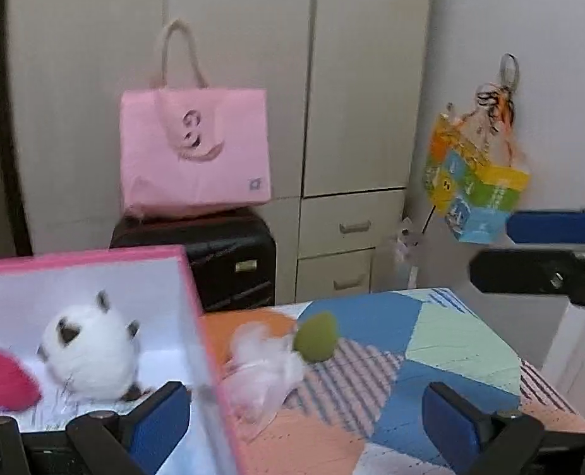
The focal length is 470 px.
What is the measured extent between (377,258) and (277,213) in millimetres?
369

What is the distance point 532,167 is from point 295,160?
57.7 centimetres

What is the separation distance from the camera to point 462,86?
110.3 centimetres

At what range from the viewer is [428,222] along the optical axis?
1.31 meters

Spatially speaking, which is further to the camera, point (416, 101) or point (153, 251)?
point (416, 101)

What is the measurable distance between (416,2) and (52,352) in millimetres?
1186

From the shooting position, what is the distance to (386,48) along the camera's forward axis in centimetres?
115.1

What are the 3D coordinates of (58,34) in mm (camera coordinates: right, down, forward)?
(-491, -439, 844)

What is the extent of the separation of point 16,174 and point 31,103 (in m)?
0.21

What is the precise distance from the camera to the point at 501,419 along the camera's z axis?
92mm

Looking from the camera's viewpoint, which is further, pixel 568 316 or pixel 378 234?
pixel 378 234

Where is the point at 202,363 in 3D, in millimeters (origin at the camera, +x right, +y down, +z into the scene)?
(-57, 79, 286)

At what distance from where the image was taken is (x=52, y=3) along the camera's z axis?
2.657 feet

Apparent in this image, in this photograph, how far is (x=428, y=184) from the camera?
1.13 m

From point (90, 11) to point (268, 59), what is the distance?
0.42m

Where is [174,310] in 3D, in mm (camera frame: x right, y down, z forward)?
(-105, 63, 407)

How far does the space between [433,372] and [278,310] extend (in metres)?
0.18

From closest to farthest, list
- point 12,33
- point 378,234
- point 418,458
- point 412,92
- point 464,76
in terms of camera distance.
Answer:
point 418,458, point 12,33, point 464,76, point 412,92, point 378,234

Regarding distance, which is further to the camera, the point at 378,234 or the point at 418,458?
the point at 378,234

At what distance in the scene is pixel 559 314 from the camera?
0.85 metres

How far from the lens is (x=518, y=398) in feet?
1.29

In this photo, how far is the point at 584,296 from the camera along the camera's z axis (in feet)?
0.45

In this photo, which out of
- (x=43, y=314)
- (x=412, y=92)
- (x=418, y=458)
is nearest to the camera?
(x=418, y=458)
